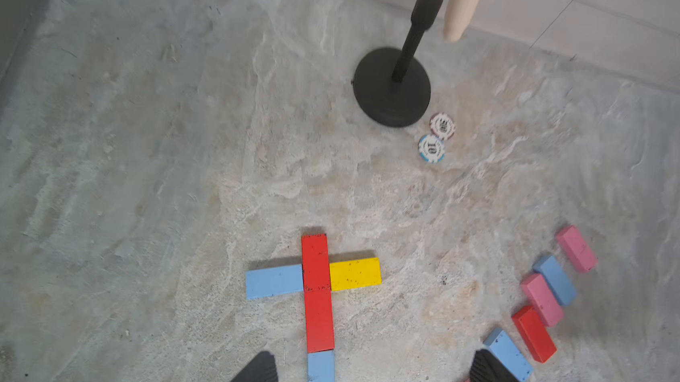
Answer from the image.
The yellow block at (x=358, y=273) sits 216 mm from the gripper's fingertips.
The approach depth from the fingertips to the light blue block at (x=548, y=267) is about 227 mm.
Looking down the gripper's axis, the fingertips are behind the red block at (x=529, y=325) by 179 mm.
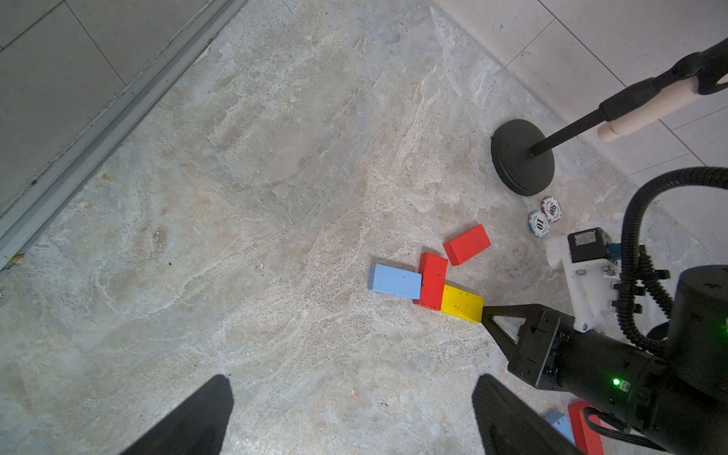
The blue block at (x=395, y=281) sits 195 mm from the gripper's fingertips.
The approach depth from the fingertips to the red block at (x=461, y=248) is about 211 mm.
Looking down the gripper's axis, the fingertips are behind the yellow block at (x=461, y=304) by 175 mm.
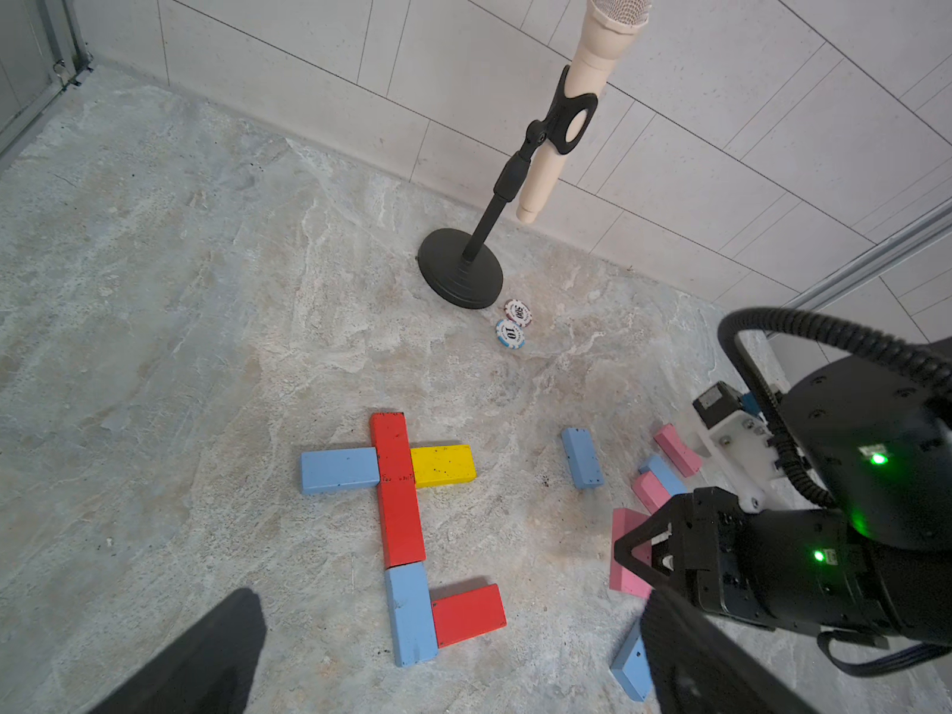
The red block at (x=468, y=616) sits 243 mm from the gripper's fingertips.
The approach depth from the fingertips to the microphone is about 319 mm.
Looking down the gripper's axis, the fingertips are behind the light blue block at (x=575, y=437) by 293 mm.
